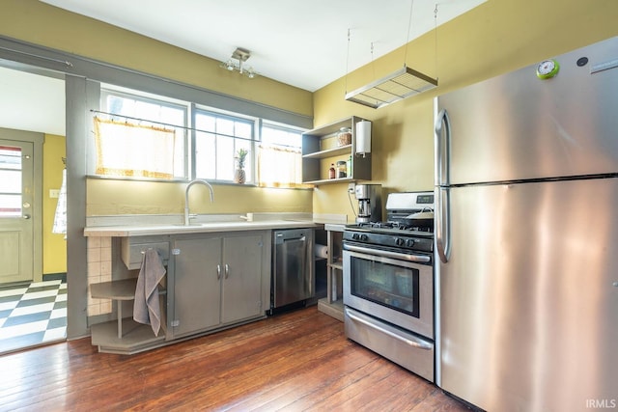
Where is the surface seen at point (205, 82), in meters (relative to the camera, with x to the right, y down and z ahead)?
(-1.15, -1.37, 3.04)

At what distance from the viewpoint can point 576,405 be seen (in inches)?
48.0

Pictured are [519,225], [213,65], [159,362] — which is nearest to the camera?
[519,225]

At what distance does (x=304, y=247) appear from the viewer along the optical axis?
309 cm

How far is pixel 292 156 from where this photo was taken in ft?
12.1

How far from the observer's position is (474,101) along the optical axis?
5.02 feet

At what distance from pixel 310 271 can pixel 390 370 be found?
1.36 meters

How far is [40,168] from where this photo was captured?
4.16 metres

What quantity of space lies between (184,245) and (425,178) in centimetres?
224

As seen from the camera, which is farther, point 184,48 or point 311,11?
point 184,48

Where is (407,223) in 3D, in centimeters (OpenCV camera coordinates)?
(86, 15, 237)

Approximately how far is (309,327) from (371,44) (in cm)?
290

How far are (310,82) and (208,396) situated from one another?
3.49m

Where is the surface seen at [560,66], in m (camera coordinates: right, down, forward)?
(1.16, -0.64, 1.26)

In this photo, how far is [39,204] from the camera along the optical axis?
414cm

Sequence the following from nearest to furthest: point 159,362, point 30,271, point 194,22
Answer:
point 159,362
point 194,22
point 30,271

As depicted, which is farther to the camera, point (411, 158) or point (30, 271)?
point (30, 271)

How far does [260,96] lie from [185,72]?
0.87 metres

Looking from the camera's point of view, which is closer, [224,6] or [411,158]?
[224,6]

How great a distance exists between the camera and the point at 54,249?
4.27 m

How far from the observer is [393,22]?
2.46 m

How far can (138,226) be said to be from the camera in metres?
2.56

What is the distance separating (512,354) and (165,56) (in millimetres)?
3658
